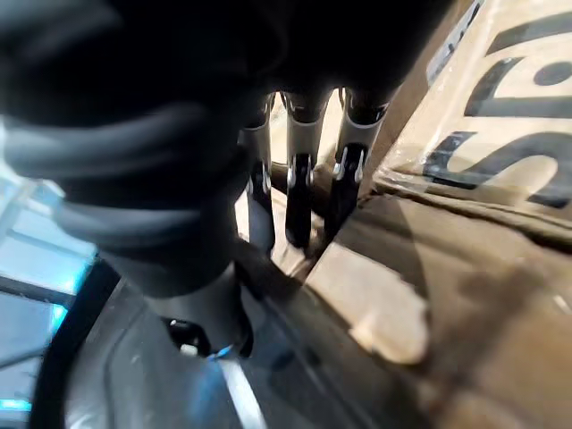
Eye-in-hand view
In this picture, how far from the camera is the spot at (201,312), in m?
~0.080 meters

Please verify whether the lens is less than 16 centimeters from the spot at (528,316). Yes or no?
Yes

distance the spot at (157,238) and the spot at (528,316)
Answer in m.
~0.139 meters

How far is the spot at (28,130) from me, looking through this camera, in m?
~0.046 meters

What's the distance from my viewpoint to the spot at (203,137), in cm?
~5.4 centimeters

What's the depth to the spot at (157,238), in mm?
~63 millimeters

